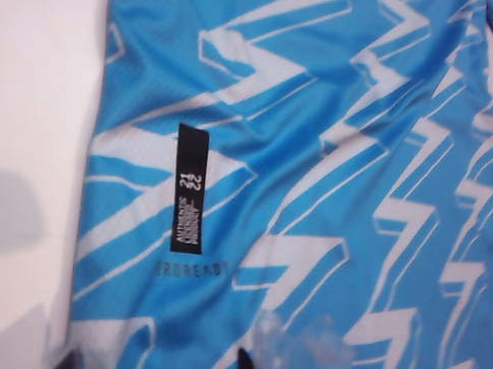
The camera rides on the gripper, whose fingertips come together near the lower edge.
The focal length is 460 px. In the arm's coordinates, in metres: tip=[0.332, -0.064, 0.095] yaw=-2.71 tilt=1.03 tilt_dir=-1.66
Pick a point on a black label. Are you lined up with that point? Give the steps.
Black label: at (192, 140)
Where the gripper would land if lowered straight down: (32, 354)
Gap right in the picture ≈ 0.053 m
Gap up in the picture ≈ 0.087 m
Picture right, in the arm's axes = (cos(yaw), sin(yaw)) = (cos(-2.71), sin(-2.71)) = (-0.908, -0.418)
Picture up, in the arm's axes = (-sin(yaw), cos(yaw)) = (0.418, -0.908)
Move = gap right × picture right + gap up × picture up = 0.053 × (-0.908, -0.418) + 0.087 × (0.418, -0.908) = (-0.012, -0.101) m
New position = tip + move = (0.332, -0.064) + (-0.012, -0.101) = (0.320, -0.165) m
Length of the move = √((-0.012)² + (-0.101)²) = 0.102 m
Lined up (within 0.02 m)? 0.102 ≥ 0.02, so no
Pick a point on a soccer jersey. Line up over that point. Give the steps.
Soccer jersey: at (298, 162)
Where the gripper would land if lowered straight down: (32, 354)
Gap right in the picture ≈ 0.126 m
Gap up in the picture ≈ 0.096 m
Picture right, in the arm's axes = (cos(yaw), sin(yaw)) = (cos(-2.71), sin(-2.71)) = (-0.908, -0.418)
Picture up, in the arm's axes = (-sin(yaw), cos(yaw)) = (0.418, -0.908)
Move = gap right × picture right + gap up × picture up = 0.126 × (-0.908, -0.418) + 0.096 × (0.418, -0.908) = (-0.074, -0.140) m
New position = tip + move = (0.332, -0.064) + (-0.074, -0.140) = (0.258, -0.204) m
Length of the move = √((-0.074)² + (-0.140)²) = 0.158 m
Lined up before moving (within 0.02 m)? 0.158 ≥ 0.02, so no
